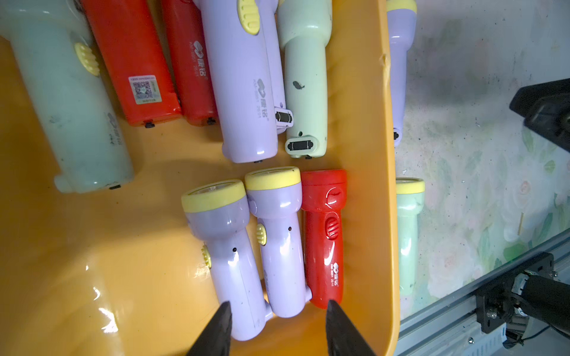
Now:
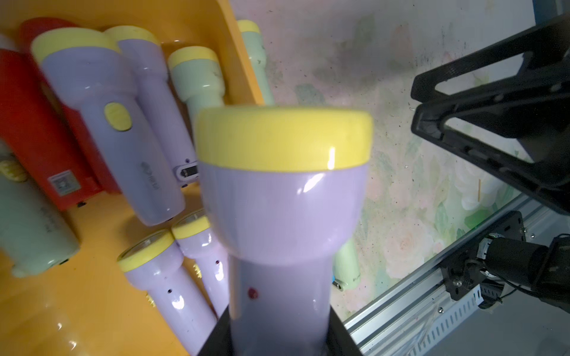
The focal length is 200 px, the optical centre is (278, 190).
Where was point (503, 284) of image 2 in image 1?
[526, 326]
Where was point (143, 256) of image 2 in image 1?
[220, 198]
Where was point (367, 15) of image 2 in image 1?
[456, 18]
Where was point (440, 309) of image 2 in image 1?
[470, 339]
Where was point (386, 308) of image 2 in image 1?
[421, 327]
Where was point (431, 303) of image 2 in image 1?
[462, 332]
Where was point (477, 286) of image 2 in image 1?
[504, 323]
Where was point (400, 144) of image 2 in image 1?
[461, 156]
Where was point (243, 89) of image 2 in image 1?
[365, 38]
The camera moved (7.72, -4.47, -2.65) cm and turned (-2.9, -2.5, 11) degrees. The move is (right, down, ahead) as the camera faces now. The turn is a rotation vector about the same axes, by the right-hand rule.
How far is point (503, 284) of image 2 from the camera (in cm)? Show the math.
Match in image 1: (526, 326)
Lens distortion: small, but non-square pixels can throw off triangulation
Depth by eye ≈ 37.0 cm
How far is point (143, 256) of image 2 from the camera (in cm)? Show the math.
Match in image 1: (220, 198)
Lens distortion: small
Corrected for the turn = (220, 198) rotated by (2.9, 2.5, -11) degrees = (231, 198)
Parallax in x = 231 - 143 = 88 px
Pixels from centre = 231 - 278 = -47 px
Depth = (focal length · move right - pixels from centre · move ahead) / parallax = (200 · 7.72 - (-47) · (-2.65)) / 88 = (1544 - 124.55) / 88 = 1419.45 / 88 = 16.1 cm
